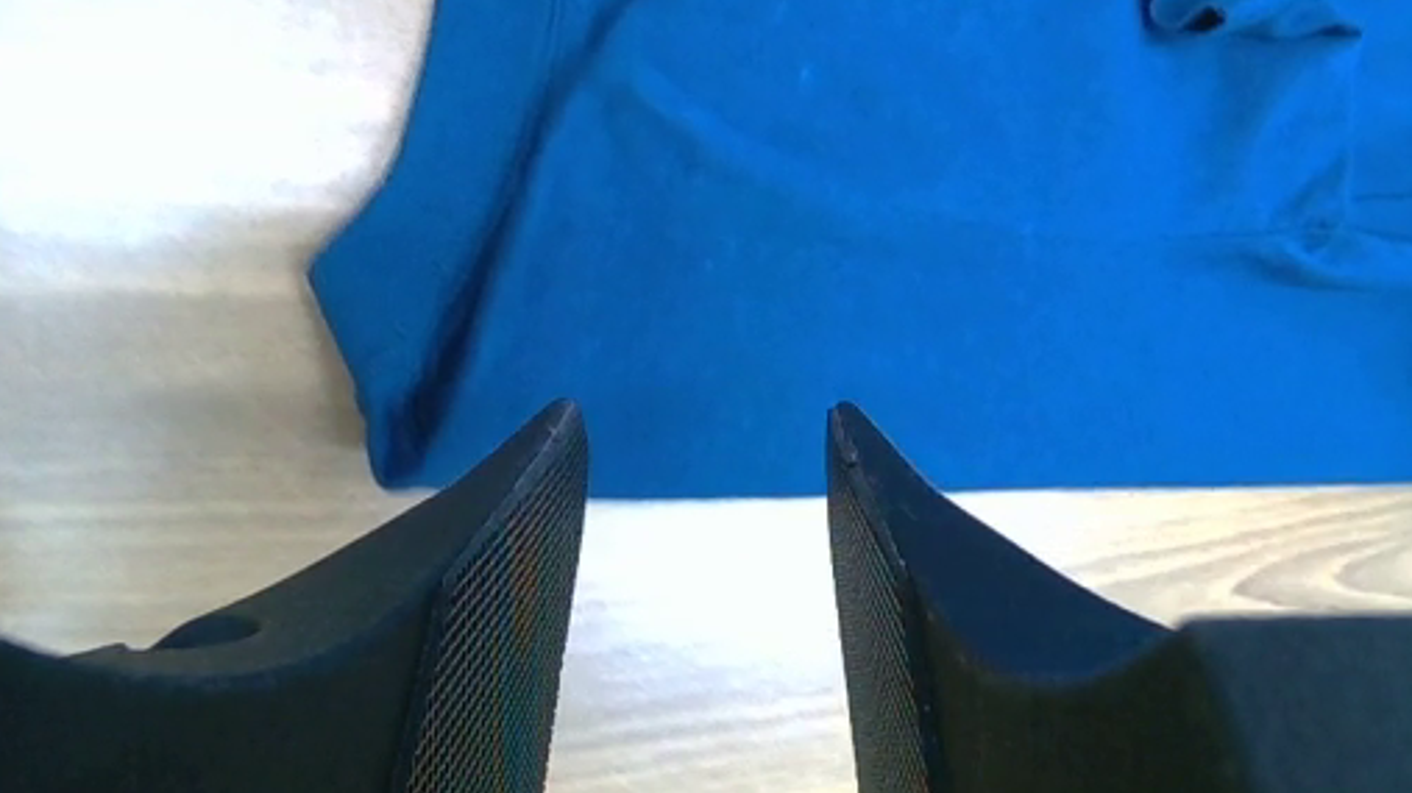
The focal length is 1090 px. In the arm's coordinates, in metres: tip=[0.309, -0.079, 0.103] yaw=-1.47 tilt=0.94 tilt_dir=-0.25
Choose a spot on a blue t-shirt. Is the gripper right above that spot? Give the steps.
Blue t-shirt: pixel (1051, 37)
Where the gripper would land: (541, 373)
Gap right in the image ≈ 0.129 m
Gap up in the image ≈ 0.078 m
Image right, in the arm's axes = (cos(yaw), sin(yaw)) = (cos(-1.47), sin(-1.47)) = (0.101, -0.995)
Image up, in the arm's axes = (-sin(yaw), cos(yaw)) = (0.995, 0.101)
Move = gap right × image right + gap up × image up = 0.129 × (0.101, -0.995) + 0.078 × (0.995, 0.101) = (0.091, -0.120) m
Target = tip + move = (0.309, -0.079) + (0.091, -0.120) = (0.400, -0.199) m
Distance to move = √(0.091² + (-0.120)²) = 0.151 m
Lined up (within 0.02 m)? 0.151 ≥ 0.02, so no
